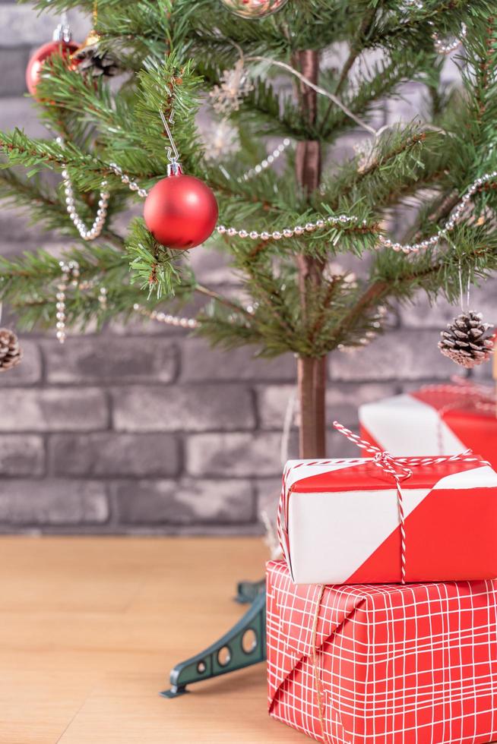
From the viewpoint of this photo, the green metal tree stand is 114.7cm away.
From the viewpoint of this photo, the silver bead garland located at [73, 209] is 112.9cm away.
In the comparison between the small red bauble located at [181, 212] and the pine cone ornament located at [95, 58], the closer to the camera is the small red bauble.
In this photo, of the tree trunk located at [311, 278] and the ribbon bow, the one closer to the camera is the ribbon bow.
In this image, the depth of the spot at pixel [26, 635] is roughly 123.9cm.
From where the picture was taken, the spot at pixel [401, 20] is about 106.0cm away.
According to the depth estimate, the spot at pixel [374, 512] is 97.2cm from the camera.
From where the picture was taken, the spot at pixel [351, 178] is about 106.4cm away.
